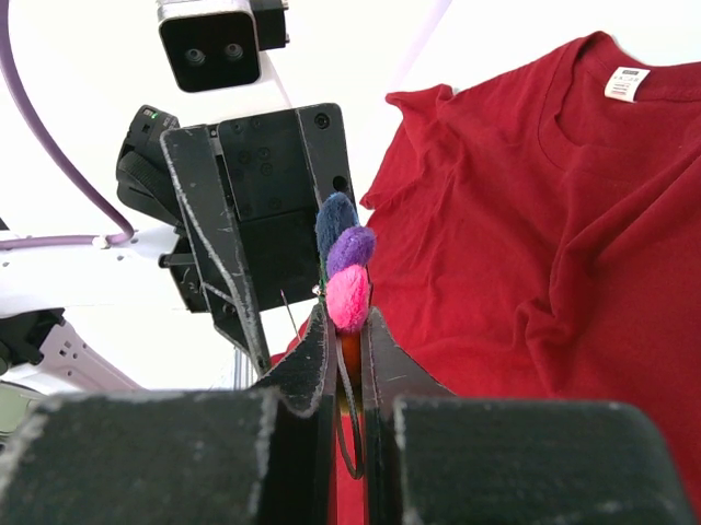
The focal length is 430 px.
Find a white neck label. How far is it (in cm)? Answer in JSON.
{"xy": [627, 83], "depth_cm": 27.9}
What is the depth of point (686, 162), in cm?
21.2
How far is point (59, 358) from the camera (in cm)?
43.5
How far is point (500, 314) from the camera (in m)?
0.301
